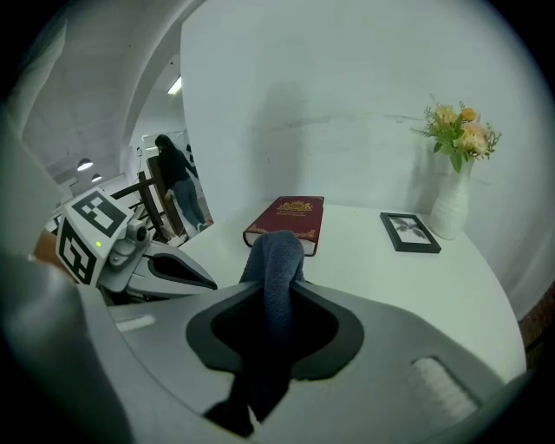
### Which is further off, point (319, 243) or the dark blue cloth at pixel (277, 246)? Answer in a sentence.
The more distant is point (319, 243).

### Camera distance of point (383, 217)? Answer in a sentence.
The depth is 0.300 m.

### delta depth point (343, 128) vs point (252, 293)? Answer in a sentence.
Point (343, 128) is 0.244 m farther back.

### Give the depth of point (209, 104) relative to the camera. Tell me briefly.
Close to 0.467 m.

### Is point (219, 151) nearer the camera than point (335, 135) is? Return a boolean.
False

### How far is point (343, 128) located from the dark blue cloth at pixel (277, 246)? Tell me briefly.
0.409 m or so.

